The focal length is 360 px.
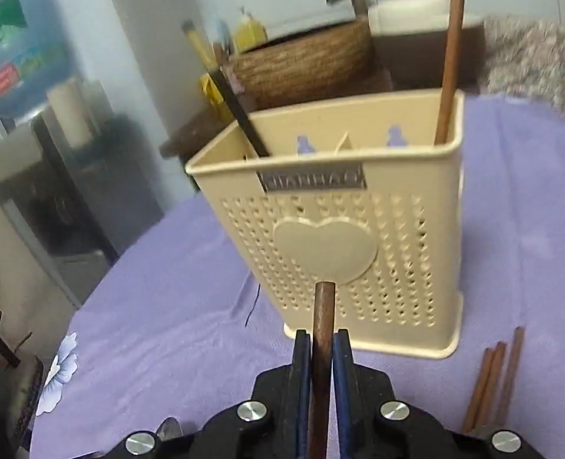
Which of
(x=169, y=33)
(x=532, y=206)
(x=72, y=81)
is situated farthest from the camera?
(x=169, y=33)

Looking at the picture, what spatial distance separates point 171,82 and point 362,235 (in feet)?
3.236

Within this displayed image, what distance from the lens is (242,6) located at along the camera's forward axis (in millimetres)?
1037

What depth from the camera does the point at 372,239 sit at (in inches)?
6.59

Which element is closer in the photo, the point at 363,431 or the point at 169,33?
the point at 363,431

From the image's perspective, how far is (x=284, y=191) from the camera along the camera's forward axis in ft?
0.560

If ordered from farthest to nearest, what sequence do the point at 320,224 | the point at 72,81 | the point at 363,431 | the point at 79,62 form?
the point at 79,62, the point at 72,81, the point at 320,224, the point at 363,431

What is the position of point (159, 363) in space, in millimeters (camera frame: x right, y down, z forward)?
(-111, 116, 292)

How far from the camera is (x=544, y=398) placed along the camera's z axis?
15.7 cm

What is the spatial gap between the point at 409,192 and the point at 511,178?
0.261 m

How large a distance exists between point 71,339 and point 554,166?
58.4 cm

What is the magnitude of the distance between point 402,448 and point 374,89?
2.443 feet

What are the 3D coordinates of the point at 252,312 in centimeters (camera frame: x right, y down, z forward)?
(-2.6, 7.1, 30.4)

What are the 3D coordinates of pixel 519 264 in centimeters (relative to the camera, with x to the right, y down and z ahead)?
(18.7, 2.6, 24.1)

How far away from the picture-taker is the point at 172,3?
0.955 meters

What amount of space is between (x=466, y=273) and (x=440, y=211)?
0.145 metres

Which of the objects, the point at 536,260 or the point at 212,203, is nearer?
the point at 212,203

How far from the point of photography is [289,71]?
0.734m

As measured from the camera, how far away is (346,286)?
0.661 feet

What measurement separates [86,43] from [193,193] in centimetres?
57.0

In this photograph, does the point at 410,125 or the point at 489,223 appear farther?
the point at 489,223

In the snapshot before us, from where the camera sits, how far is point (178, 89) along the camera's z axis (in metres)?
1.002

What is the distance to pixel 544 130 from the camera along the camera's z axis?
0.362 m
